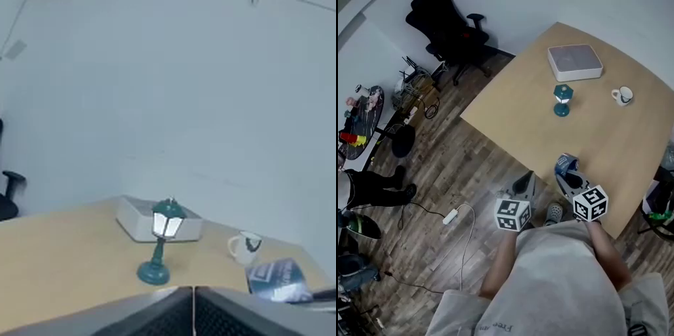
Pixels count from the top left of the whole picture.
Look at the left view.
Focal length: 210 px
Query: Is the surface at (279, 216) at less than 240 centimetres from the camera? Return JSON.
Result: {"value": true}
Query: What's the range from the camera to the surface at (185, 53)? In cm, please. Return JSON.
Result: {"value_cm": 112.5}
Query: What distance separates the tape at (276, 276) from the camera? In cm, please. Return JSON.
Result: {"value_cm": 15.7}
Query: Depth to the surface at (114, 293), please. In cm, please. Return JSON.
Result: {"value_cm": 37.1}
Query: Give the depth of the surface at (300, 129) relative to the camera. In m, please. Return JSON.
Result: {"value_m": 0.956}
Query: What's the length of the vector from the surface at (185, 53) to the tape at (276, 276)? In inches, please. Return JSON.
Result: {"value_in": 47.8}
